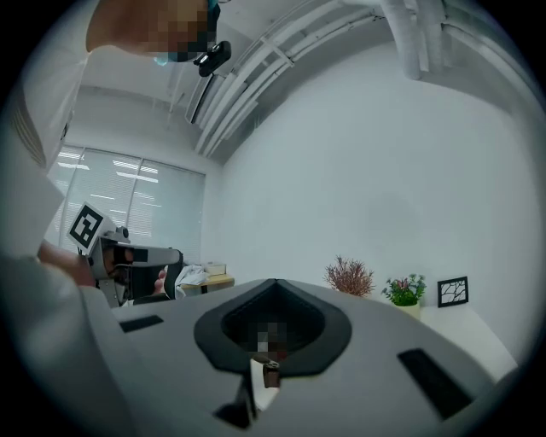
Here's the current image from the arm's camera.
**Question:** Guess how far the point at 226,106 is from the lens. [inches]
**Answer:** About 50.6 inches.

**Question:** the point at 224,262 vs the point at 299,189, which is further away
**Answer:** The point at 224,262.

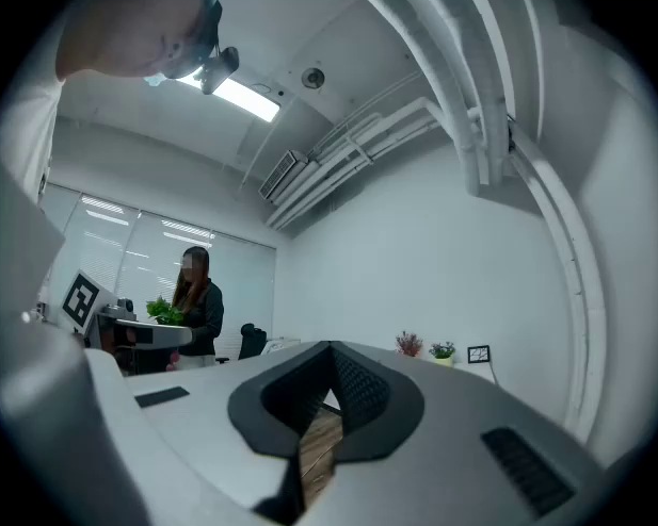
**Question:** Guess how far the point at 422,280 is from the lens. [inches]
**Answer:** About 46.5 inches.

**Question:** the point at 315,147 vs the point at 237,236, which is further away
**Answer:** The point at 237,236.

